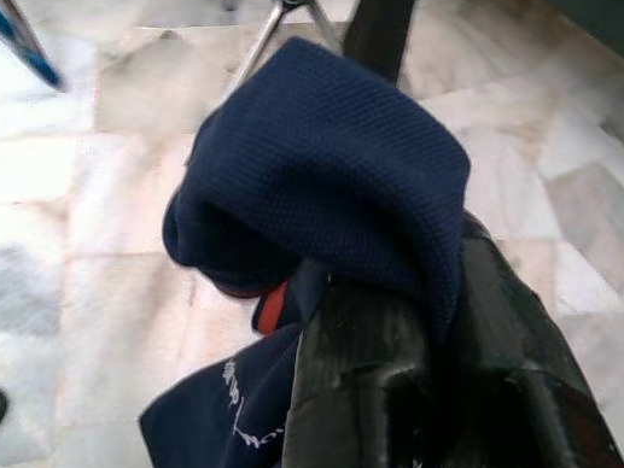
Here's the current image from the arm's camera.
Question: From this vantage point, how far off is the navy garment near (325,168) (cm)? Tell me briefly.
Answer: The camera is separated from the navy garment near (325,168) by 5.7 cm.

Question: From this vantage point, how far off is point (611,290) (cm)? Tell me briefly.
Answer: The camera is separated from point (611,290) by 101.2 cm.

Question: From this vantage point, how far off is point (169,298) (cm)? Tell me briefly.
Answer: The camera is separated from point (169,298) by 83.6 cm.

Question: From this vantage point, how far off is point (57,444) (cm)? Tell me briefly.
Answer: The camera is separated from point (57,444) by 70.1 cm.

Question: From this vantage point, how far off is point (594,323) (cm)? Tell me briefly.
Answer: The camera is separated from point (594,323) by 95.9 cm.

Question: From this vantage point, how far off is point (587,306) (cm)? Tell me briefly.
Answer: The camera is separated from point (587,306) by 97.8 cm.

